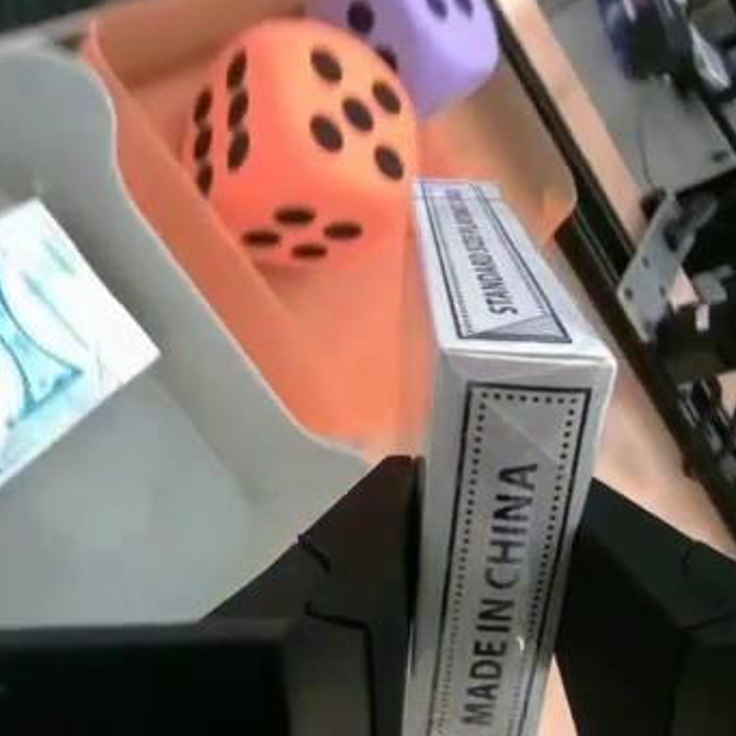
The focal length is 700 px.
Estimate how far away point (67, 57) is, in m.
0.207
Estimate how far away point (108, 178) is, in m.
0.233
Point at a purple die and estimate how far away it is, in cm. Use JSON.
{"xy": [411, 14], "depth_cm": 34.2}
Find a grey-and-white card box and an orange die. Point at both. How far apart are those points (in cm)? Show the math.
Grey-and-white card box: pixel (497, 393), depth ≈ 7.3 cm
Orange die: pixel (303, 141), depth ≈ 26.6 cm
Gap across the image ≈ 9.8 cm
Depth gap = 26.6 - 7.3 = 19.3 cm
Distance = √(gap across the image² + depth gap²) = √(9.8² + 19.3²) = 21.6 cm
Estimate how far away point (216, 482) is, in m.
0.294
